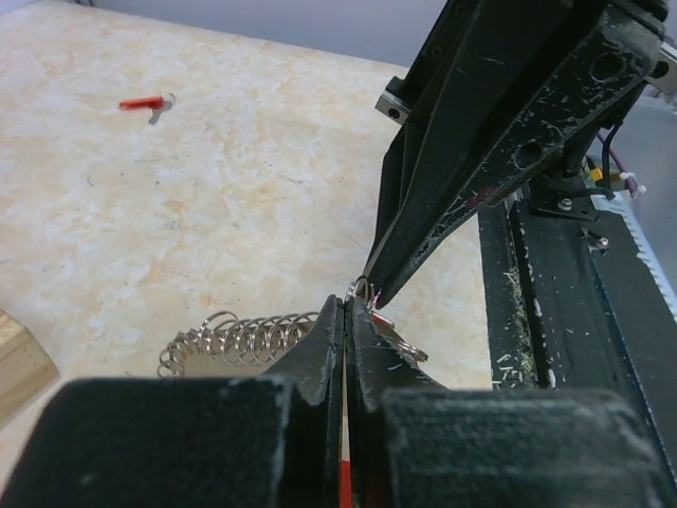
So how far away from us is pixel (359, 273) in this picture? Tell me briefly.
Estimated at 33.5 cm.
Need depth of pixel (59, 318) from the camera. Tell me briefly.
27.4 cm, roughly.
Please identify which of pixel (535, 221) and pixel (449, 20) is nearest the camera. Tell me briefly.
The closer one is pixel (449, 20).
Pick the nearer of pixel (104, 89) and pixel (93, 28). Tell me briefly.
I'd say pixel (104, 89).
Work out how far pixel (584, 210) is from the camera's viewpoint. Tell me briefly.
Roughly 42.2 cm.
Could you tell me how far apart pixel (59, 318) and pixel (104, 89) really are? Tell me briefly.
Close to 34.0 cm.
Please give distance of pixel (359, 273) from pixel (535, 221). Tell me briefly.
Straight line: 19.9 cm.
